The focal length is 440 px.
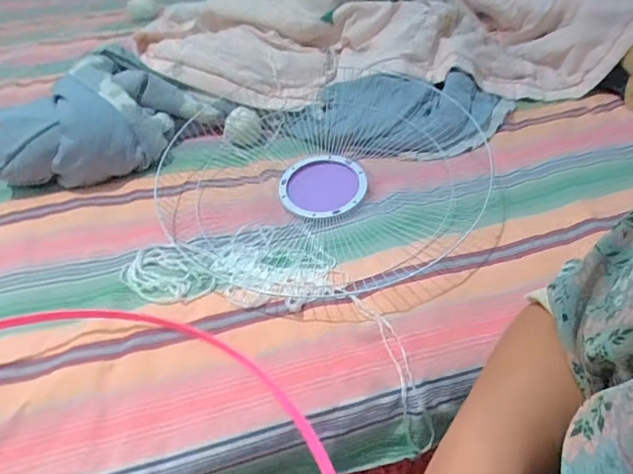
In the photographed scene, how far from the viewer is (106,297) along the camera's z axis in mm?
497

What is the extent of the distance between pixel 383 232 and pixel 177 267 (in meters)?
0.26

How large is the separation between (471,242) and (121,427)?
41.8cm

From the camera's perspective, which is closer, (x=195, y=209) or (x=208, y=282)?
(x=208, y=282)

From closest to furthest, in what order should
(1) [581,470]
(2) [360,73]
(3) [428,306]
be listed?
(1) [581,470], (3) [428,306], (2) [360,73]

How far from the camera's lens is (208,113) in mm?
742

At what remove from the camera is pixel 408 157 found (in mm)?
674

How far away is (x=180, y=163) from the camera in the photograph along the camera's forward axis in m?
0.69

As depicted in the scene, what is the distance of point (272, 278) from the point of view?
0.51 metres

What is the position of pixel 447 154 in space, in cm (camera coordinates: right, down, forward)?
(20.3, -12.9, 68.4)

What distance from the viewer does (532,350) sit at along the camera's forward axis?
321 millimetres

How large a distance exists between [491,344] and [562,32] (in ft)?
2.38

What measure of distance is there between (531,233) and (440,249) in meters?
0.12

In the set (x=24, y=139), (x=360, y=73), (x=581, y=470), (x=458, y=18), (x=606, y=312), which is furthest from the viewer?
(x=458, y=18)

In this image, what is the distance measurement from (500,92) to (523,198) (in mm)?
292

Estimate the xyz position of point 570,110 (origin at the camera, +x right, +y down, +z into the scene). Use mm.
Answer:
(455, -227, 788)

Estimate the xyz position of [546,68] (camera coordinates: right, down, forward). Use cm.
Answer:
(45.2, -33.2, 86.8)

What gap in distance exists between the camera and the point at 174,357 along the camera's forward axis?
1.445ft

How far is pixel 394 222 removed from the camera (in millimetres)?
567

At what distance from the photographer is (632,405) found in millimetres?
207

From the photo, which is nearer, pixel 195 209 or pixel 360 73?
pixel 195 209

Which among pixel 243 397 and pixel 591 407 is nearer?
pixel 591 407

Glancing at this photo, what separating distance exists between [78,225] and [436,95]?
1.864ft
